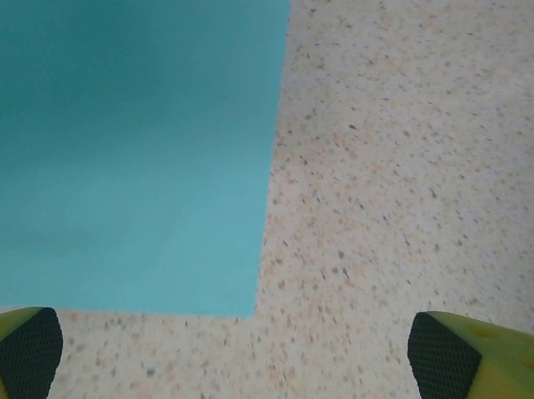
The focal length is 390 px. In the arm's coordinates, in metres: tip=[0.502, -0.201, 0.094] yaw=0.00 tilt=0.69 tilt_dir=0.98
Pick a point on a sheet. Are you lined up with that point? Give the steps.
Sheet: pixel (91, 128)
Going straight down, the gripper lands at: (157, 279)
Gap right in the image ~ -0.029 m
Gap up in the image ~ 0.064 m
Image right, in the arm's axes = (cos(yaw), sin(yaw)) = (cos(0.00), sin(0.00)) = (1.000, 0.000)
Image up, in the arm's axes = (-sin(yaw), cos(yaw)) = (0.000, 1.000)
Move = gap right * image right + gap up * image up = -0.029 * (1.000, 0.000) + 0.064 * (0.000, 1.000) = (-0.029, 0.064) m
Target = tip + move = (0.502, -0.201) + (-0.029, 0.064) = (0.473, -0.137) m
Length of the move = sqrt((-0.029)**2 + 0.064**2) = 0.070 m
Lined up (within 0.02 m)? 0.070 >= 0.02, so no
